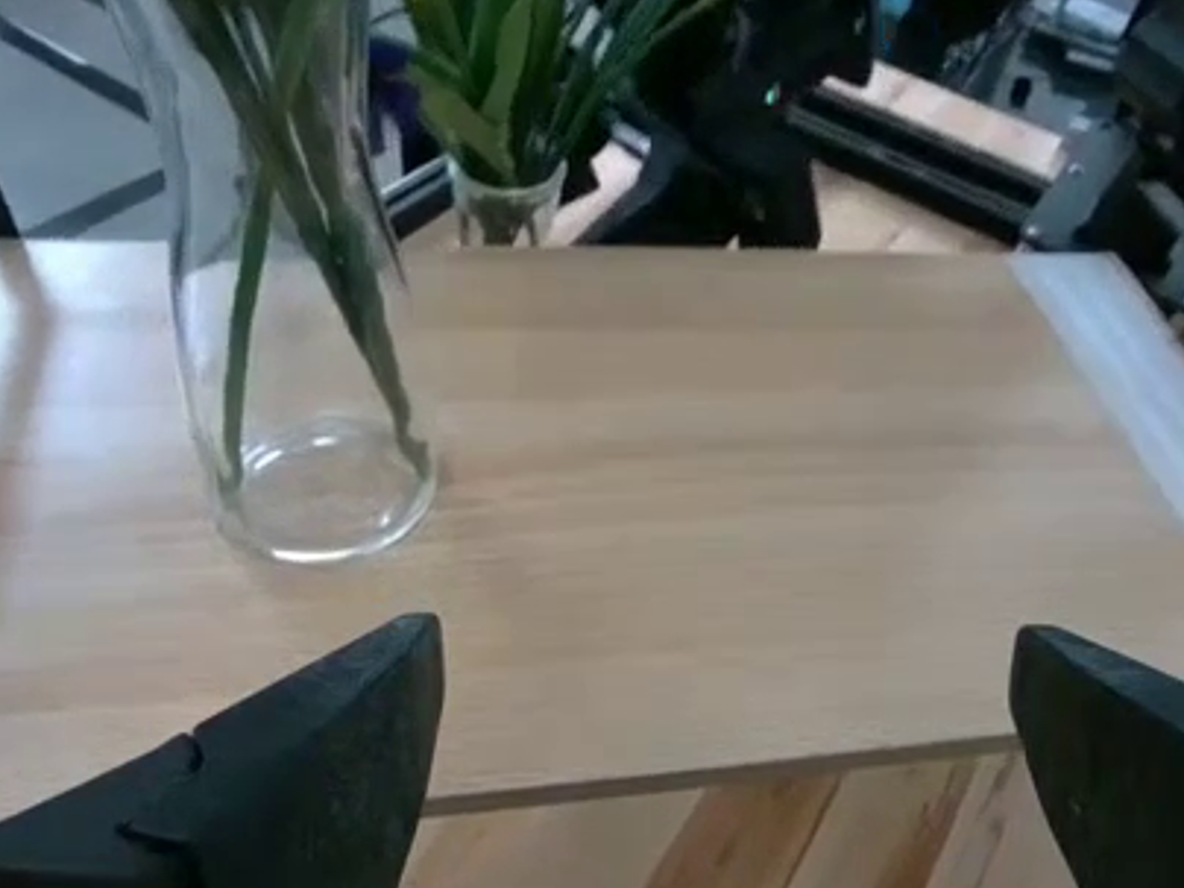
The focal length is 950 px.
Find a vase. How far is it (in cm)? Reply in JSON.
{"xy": [288, 294], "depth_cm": 19.7}
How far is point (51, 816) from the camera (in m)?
0.061
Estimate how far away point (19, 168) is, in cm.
190.7
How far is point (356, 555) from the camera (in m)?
0.239
